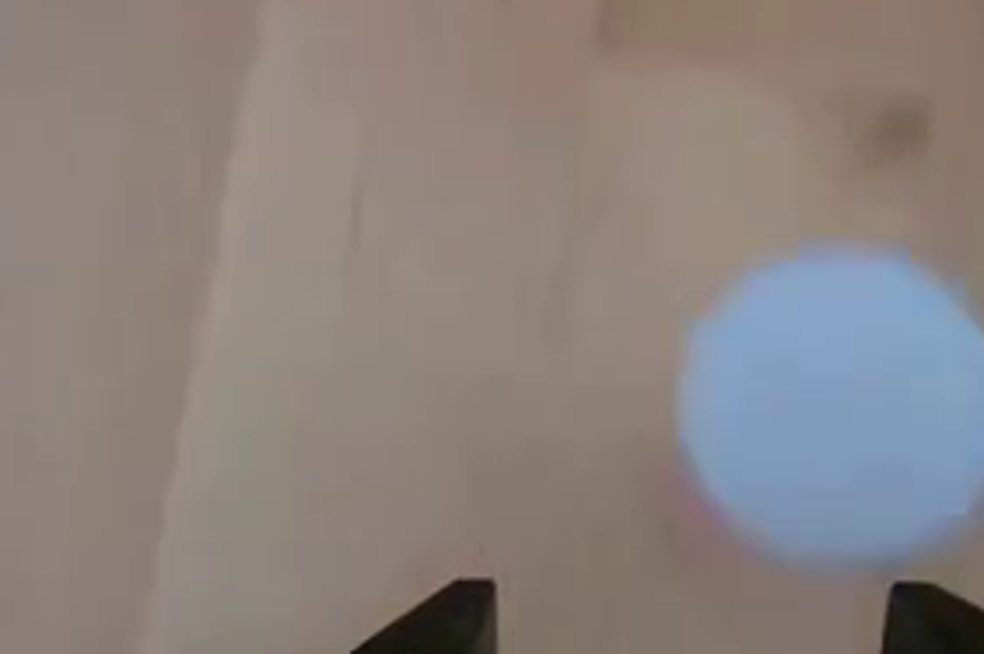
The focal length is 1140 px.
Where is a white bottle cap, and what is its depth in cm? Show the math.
Pixel: (842, 407)
Edges: (842, 246), (842, 561)
Span in the image = 561 − 246 = 315 px
Real span ≈ 4.2 cm
Distance = focal length × real span / span in the image = 1140 × 4.2 / 315 = 15.2 cm
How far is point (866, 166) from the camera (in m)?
0.153
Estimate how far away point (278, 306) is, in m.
0.148
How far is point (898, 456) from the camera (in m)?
0.146
